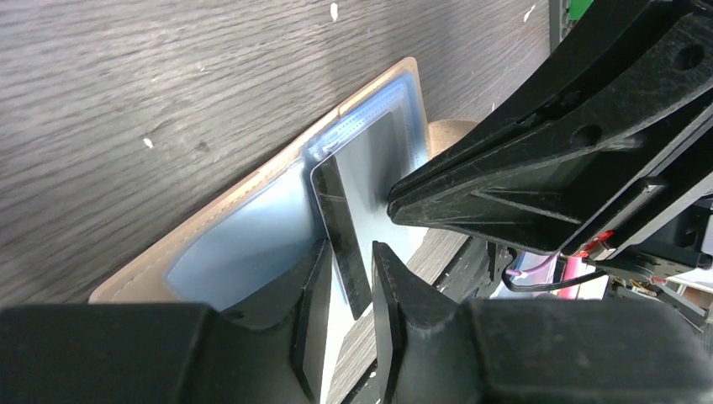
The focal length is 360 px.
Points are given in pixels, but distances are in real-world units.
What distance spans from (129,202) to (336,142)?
7.4cm

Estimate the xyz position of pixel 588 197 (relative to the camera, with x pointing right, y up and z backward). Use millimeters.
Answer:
(95, 2, -147)

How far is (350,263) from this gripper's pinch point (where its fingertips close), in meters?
0.01

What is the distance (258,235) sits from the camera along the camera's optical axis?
0.12m

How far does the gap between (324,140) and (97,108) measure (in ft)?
0.24

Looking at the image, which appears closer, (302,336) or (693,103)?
(302,336)

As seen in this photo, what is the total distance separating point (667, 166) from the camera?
0.14 m

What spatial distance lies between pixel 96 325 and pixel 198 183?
7.9 centimetres

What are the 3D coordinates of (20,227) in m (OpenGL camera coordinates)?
(-0.072, -0.005, -0.077)

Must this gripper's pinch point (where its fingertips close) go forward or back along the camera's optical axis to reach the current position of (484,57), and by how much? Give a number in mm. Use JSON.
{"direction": "forward", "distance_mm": 96}

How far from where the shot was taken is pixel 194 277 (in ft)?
0.36

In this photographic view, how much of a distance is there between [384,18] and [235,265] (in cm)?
11.8

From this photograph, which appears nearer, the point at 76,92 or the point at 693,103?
the point at 76,92

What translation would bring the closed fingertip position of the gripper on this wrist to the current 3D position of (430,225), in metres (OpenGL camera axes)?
(0.037, 0.008, -0.015)

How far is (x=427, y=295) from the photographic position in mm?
88

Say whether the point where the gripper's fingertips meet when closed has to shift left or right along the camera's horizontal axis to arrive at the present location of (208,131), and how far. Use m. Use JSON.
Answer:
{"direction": "left", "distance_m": 0.040}

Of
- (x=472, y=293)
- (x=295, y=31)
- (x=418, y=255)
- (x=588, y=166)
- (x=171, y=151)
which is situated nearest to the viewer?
(x=171, y=151)

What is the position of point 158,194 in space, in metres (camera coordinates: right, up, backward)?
(-0.054, 0.002, -0.098)

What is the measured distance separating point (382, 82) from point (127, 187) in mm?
110

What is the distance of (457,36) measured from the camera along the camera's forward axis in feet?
0.68

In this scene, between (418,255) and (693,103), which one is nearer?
(693,103)

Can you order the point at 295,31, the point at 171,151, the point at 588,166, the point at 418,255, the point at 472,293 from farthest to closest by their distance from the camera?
1. the point at 472,293
2. the point at 418,255
3. the point at 588,166
4. the point at 295,31
5. the point at 171,151

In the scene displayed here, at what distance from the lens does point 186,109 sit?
9.9 centimetres

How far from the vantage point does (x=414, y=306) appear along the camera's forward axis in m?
0.08

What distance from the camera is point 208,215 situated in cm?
10.9

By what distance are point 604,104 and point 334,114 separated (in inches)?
3.76

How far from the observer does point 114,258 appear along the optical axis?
0.09 meters
